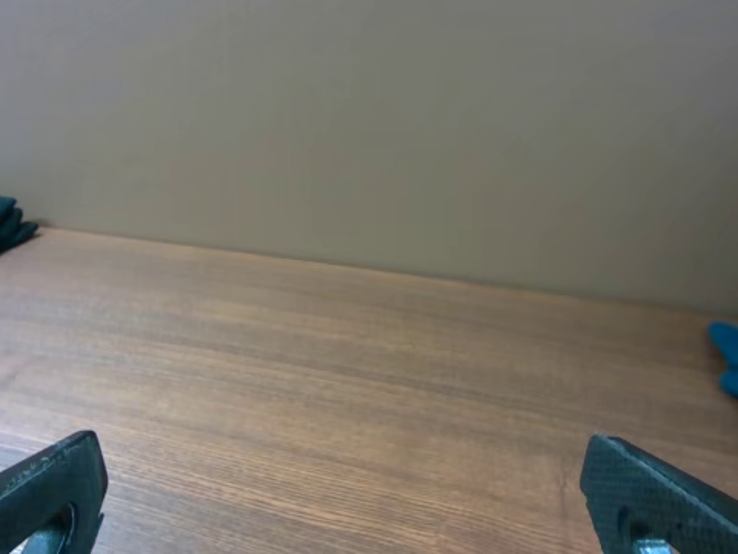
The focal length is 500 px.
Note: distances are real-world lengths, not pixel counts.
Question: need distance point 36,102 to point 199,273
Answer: They're about 323 mm apart.

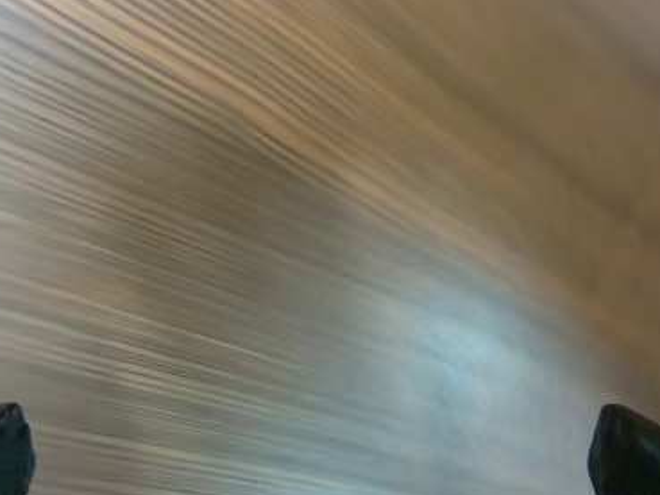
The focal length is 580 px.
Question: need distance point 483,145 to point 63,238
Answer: They're about 138 mm apart.

